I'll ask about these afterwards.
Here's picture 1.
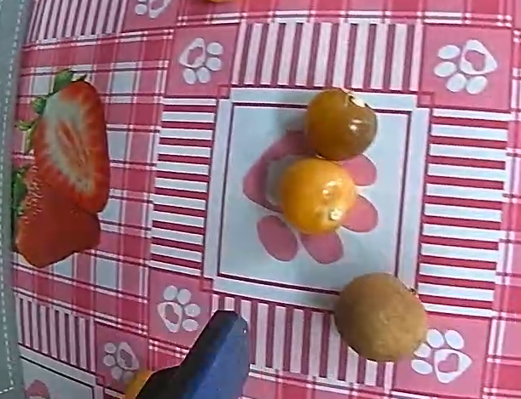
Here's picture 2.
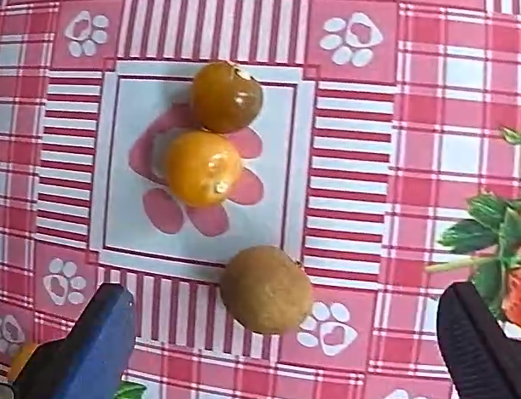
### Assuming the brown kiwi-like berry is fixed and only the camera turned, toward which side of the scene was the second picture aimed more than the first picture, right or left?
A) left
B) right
B

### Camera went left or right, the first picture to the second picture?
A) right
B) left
A

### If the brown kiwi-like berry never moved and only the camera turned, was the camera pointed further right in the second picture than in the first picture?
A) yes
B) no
A

